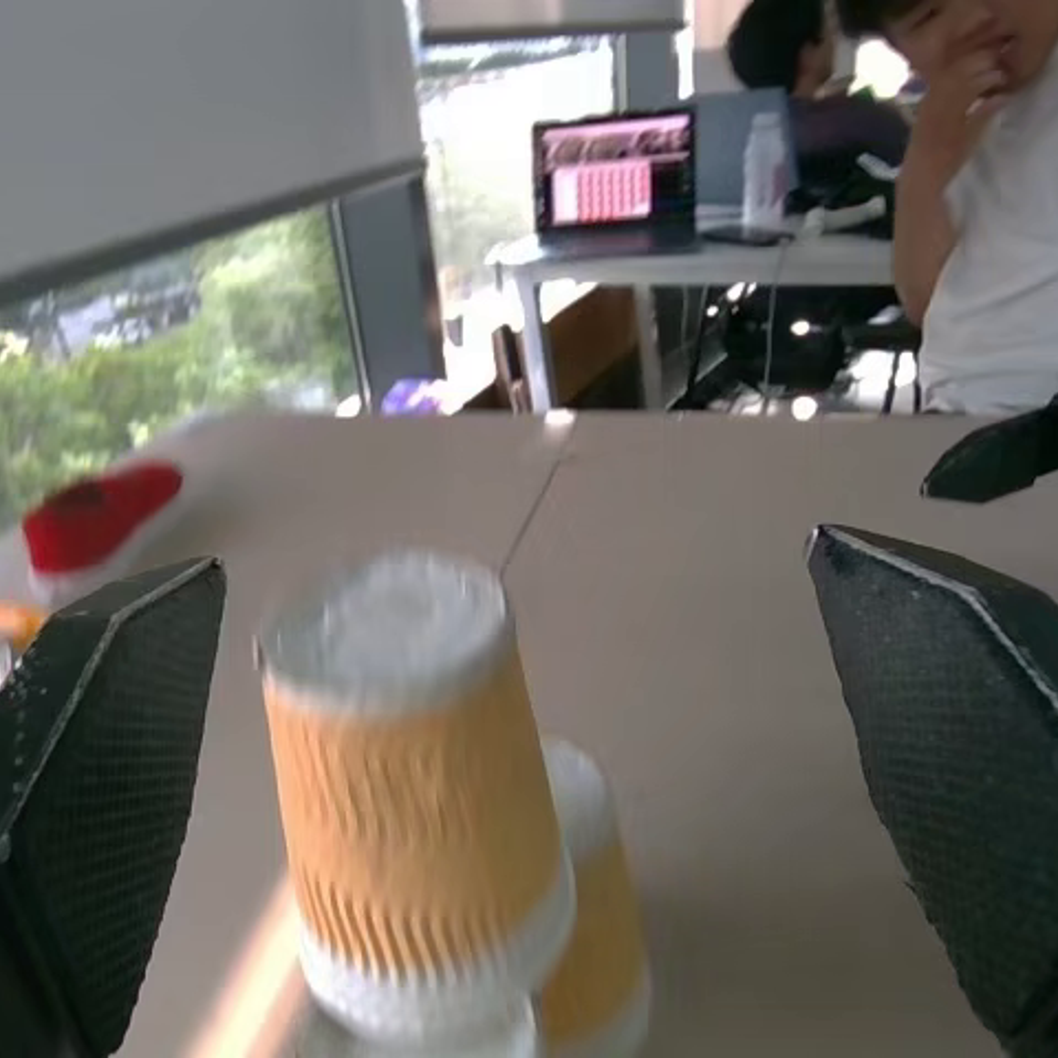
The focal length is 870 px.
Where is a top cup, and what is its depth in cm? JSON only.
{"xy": [417, 818], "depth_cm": 16.8}
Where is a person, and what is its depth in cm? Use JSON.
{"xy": [1032, 197], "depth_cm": 92.8}
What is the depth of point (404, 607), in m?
0.181
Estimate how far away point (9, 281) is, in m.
0.940
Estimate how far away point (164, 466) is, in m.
0.639
